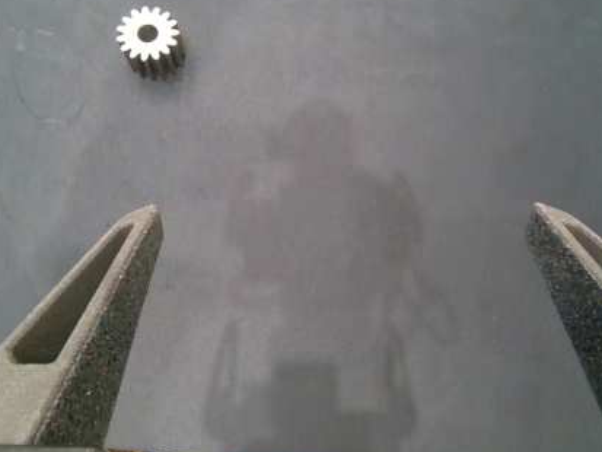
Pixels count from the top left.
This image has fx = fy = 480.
[request] What's the depth to the spot at (277, 381), in cm?
[reply] 30.4cm
[request] How far back from the lens is the spot at (585, 44), in cm?
[reply] 37.3cm
[request] Give me the depth of the spot at (296, 403). Give it in cm.
[reply] 30.1cm
[request] Which one is closer up, the spot at (190, 26) or the spot at (12, 286)?
[reply] The spot at (12, 286)
[request] I'd like the distance from the camera to the spot at (111, 12). Give it in cm.
[reply] 36.0cm
